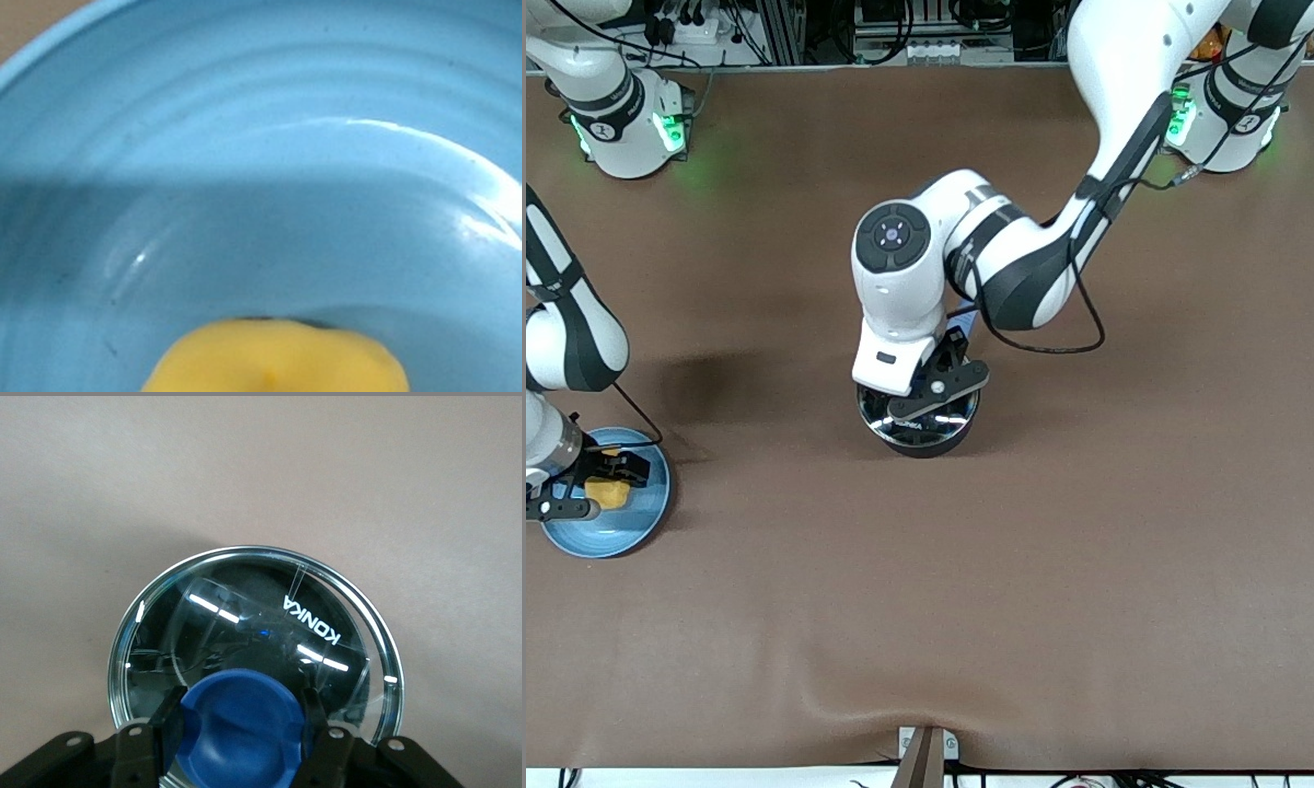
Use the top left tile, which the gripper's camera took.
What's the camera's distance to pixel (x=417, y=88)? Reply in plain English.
I'd estimate 13.1 centimetres.

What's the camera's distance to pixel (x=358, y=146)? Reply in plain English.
I'd estimate 13.7 centimetres.

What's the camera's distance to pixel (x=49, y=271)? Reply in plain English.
I'd estimate 14.7 centimetres.

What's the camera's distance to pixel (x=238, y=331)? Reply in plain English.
I'd estimate 11.6 centimetres.

